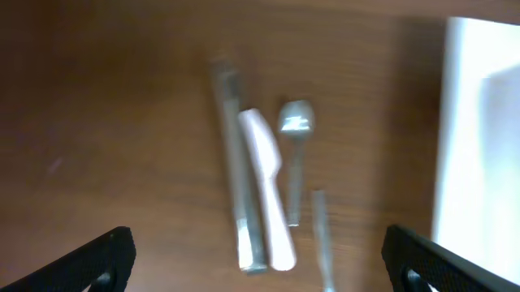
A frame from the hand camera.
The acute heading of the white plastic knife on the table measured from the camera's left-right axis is 77°.
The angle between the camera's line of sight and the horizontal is 77°.
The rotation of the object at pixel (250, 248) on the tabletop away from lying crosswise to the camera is 80°.
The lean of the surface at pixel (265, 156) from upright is 88°.
